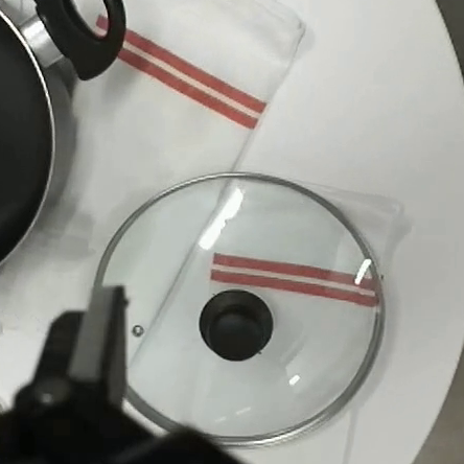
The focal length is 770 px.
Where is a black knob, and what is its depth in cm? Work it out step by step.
Pixel: (235, 314)
Opposite edges: (211, 298), (262, 349)
Span in pixels = √((262 - 211)² + (349 - 298)²) = 72 px
Physical span ≈ 5.7 cm
Depth = focal length · physical span / span in pixels = 770 · 5.7 / 72 = 61.0 cm
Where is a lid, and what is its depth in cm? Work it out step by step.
Pixel: (240, 259)
Opposite edges: (209, 176), (281, 439)
Span in pixels = √((281 - 209)² + (439 - 176)²) = 273 px
Physical span ≈ 24.6 cm
Depth = focal length · physical span / span in pixels = 770 · 24.6 / 273 = 69.4 cm
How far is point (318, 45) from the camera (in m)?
0.609
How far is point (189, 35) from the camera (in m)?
0.609
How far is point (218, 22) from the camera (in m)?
0.606
